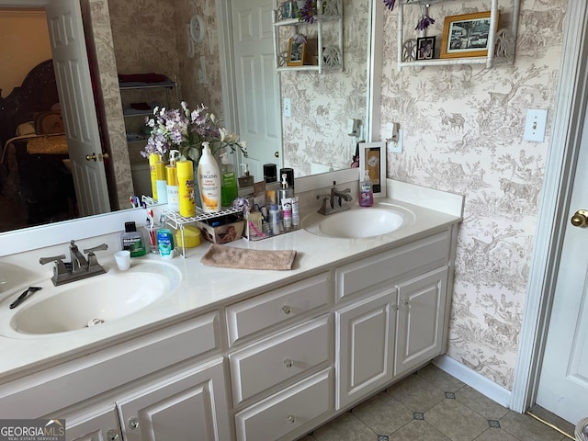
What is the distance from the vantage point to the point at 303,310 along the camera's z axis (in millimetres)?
1613

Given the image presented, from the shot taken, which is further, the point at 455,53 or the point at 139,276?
the point at 455,53

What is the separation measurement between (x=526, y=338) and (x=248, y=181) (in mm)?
1350

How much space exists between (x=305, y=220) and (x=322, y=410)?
788mm

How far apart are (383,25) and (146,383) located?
1823 millimetres

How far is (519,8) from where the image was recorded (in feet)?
5.47

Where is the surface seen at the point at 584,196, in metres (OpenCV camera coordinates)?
(1.09, -0.09, 1.71)

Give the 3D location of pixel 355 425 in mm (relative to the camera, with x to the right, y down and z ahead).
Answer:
(264, 887, 1974)

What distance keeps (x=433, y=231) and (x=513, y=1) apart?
0.91m

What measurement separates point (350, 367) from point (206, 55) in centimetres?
136

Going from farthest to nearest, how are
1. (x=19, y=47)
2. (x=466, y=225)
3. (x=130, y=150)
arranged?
(x=466, y=225) > (x=130, y=150) > (x=19, y=47)

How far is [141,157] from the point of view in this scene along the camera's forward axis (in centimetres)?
170

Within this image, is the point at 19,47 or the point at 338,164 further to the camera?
the point at 338,164

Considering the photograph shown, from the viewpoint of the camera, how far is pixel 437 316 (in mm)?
2152

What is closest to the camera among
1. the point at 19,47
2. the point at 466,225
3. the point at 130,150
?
the point at 19,47

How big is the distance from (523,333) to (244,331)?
1220 mm

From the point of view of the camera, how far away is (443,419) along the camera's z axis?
2.00 meters

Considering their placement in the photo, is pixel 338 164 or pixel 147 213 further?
pixel 338 164

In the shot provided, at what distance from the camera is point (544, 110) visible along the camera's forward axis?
167cm

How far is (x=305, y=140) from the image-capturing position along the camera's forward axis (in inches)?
86.8

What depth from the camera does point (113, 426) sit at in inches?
50.3

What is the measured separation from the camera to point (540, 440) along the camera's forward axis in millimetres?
1878

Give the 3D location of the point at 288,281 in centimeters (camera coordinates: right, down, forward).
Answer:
(-2, 20, 153)
